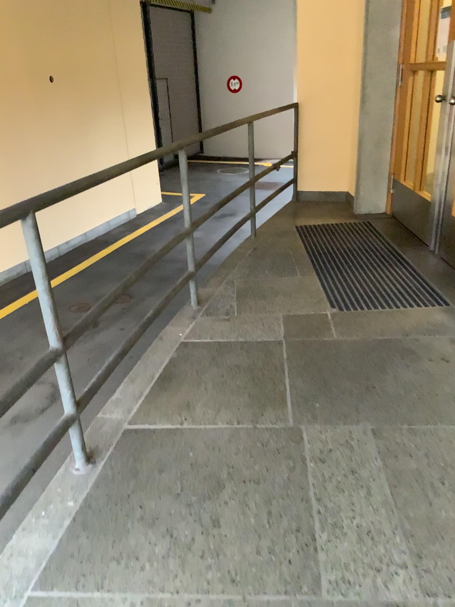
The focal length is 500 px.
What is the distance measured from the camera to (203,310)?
2891 mm

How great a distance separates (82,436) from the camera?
1.88 meters

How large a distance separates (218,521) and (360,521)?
42cm

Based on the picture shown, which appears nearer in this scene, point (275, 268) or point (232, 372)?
point (232, 372)

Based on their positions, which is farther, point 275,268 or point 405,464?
point 275,268

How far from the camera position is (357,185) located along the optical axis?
14.9 ft

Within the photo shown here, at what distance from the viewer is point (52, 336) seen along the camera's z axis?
1601 millimetres

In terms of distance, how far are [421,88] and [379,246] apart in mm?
1191

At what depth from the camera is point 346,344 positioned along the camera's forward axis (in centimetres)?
246

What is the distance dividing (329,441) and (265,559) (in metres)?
0.55

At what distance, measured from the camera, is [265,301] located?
2.96 m

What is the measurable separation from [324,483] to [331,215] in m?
3.34

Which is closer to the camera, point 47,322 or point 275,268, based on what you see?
point 47,322

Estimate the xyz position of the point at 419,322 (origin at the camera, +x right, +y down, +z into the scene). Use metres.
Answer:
(1.00, 0.13, 2.61)

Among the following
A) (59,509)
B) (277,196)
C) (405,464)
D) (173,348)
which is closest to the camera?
(59,509)

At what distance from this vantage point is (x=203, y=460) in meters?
1.76

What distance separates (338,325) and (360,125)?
2.52 metres

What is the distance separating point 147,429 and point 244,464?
427mm

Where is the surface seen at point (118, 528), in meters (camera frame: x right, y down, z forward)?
(-0.32, 0.69, 1.50)

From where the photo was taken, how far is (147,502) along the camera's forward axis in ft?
5.22

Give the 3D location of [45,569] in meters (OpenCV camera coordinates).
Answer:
(-0.50, 0.75, 1.39)

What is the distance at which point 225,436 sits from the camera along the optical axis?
73.7 inches

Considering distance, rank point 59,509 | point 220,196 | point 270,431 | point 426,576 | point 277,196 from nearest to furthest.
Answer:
point 426,576 < point 59,509 < point 270,431 < point 220,196 < point 277,196
